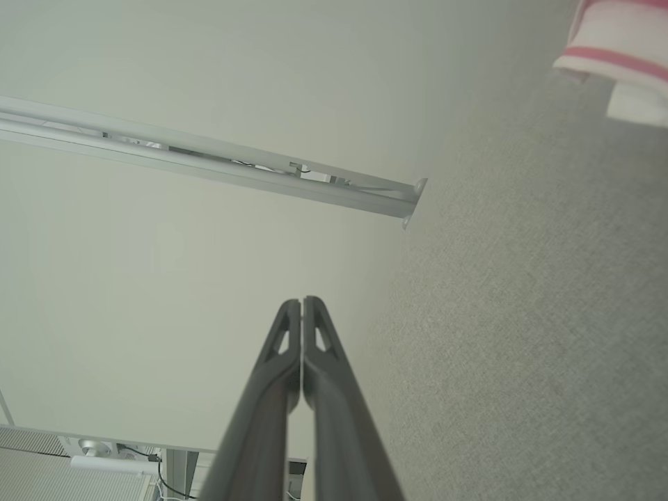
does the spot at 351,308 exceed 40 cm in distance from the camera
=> Yes
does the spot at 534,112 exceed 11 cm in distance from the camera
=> Yes
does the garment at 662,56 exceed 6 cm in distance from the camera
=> Yes
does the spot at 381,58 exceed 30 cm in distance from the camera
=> Yes
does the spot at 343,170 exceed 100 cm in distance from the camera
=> No
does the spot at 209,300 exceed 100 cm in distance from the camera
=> No
